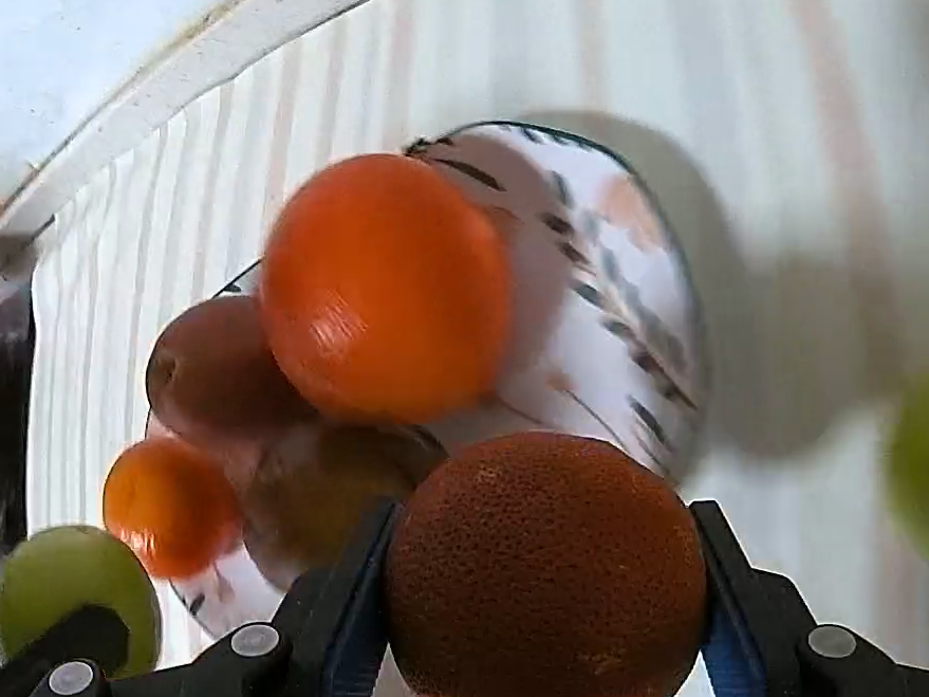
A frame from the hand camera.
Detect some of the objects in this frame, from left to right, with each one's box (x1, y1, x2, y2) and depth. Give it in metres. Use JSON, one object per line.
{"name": "brown kiwi", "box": [145, 295, 315, 455], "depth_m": 0.209}
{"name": "white floral plate", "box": [174, 122, 708, 637], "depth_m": 0.198}
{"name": "brown kiwi", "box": [242, 423, 444, 589], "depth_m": 0.176}

